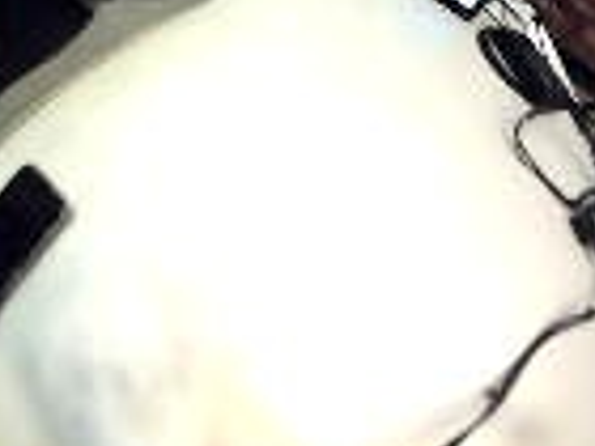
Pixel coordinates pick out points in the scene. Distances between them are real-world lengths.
spatial distance the spot at pixel 214,354 to the spot at pixel 490,108 = 15.0 in.
d(the spot at pixel 456,214, the spot at pixel 384,439) = 7.6 in.
less depth (the spot at pixel 14,324 vs the spot at pixel 456,214) = The spot at pixel 14,324.
